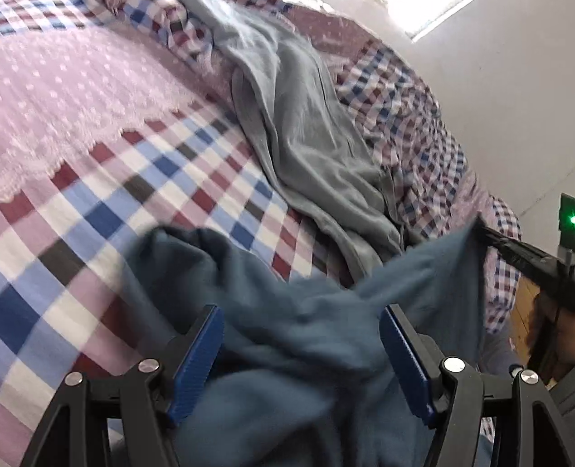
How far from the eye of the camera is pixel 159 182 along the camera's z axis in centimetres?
21.8

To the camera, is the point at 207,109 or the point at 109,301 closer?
the point at 109,301

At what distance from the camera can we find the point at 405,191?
605mm

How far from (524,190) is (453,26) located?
959mm

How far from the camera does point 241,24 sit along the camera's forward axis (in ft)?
1.356

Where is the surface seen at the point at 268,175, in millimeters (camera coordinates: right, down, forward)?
(-26, -77, 365)

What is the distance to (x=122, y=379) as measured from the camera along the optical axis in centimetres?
6.2

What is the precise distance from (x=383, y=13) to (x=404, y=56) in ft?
0.679

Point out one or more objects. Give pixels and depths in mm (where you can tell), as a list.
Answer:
- grey garment [304,122]: 439 mm
- pink lace spread [41,104]
- checked bedspread [78,213]: 143 mm

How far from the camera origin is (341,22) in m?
0.564

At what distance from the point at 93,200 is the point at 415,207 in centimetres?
63.6

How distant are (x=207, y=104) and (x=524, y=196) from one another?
5.412 ft

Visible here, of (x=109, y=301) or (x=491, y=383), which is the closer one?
(x=491, y=383)

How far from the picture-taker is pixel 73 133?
169 mm

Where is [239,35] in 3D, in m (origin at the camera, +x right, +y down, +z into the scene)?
(-0.086, -0.341, 0.386)

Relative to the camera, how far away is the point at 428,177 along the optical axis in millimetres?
743

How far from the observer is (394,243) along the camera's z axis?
1.249 feet

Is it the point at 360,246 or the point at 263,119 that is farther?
the point at 263,119
